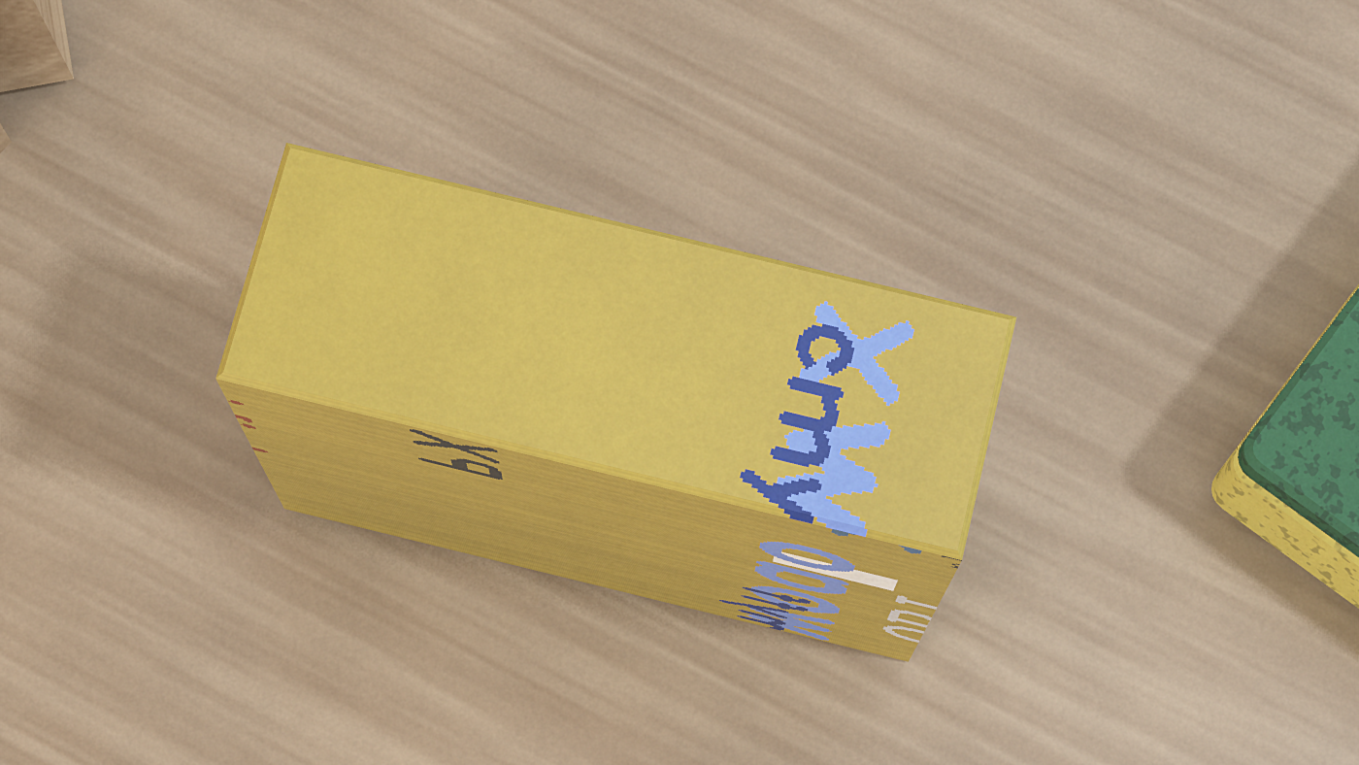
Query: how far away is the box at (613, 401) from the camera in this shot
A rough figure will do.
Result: about 34 centimetres
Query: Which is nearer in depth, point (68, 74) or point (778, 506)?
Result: point (778, 506)
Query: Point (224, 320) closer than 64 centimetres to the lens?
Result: yes
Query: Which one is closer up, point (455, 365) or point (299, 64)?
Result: point (455, 365)
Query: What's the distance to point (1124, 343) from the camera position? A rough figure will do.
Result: about 41 centimetres
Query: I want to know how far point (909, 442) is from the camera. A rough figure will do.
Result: about 34 centimetres
